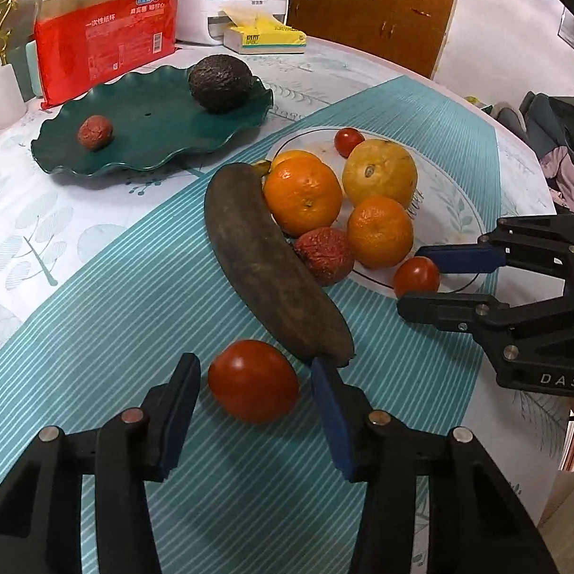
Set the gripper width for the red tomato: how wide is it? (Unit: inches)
~1.2 in
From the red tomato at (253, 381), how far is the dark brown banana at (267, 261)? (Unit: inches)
~2.1 in
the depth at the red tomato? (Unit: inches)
~4.0 in
